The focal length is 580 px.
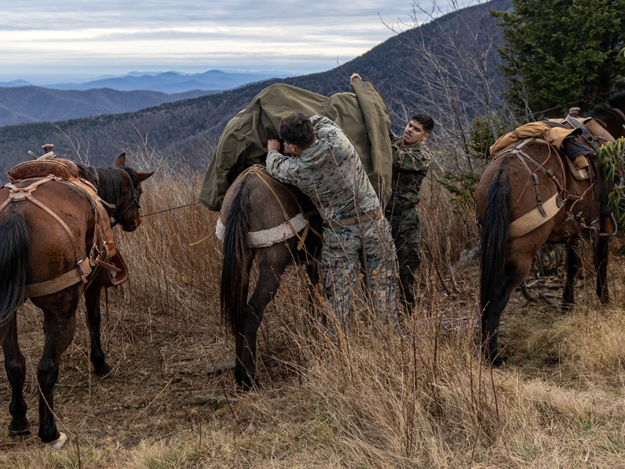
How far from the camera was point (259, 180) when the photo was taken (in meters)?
4.01

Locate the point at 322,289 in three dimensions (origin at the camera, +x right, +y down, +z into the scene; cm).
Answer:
(7, 41, 432)

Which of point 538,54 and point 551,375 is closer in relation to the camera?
point 551,375

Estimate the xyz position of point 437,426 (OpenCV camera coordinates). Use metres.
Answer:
(0.62, 0.95, 2.88)

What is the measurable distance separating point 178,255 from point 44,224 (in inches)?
116

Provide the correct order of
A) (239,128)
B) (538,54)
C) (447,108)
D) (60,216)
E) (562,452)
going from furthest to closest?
(447,108) > (538,54) > (239,128) > (60,216) > (562,452)

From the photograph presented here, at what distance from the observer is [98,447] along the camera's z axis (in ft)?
11.5

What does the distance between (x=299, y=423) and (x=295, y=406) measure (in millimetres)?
244

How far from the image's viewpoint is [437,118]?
8.17m

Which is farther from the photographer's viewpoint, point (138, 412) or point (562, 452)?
point (138, 412)

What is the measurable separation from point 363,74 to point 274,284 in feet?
135

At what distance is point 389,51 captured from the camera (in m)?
48.6

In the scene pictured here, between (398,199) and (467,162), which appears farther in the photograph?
(467,162)

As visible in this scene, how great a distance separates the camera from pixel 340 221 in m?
4.11

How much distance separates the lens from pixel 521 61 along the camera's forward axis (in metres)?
6.48

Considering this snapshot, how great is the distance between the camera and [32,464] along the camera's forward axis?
311cm

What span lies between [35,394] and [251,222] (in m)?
2.13

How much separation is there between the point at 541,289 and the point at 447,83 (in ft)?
8.47

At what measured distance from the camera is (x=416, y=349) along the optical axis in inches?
124

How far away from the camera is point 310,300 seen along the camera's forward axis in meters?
4.45

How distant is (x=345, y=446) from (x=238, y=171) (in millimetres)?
2397

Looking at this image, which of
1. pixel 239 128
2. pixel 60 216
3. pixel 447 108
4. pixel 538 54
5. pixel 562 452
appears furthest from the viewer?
pixel 447 108

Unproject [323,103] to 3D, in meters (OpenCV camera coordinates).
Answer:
(0.09, -1.08, 4.80)
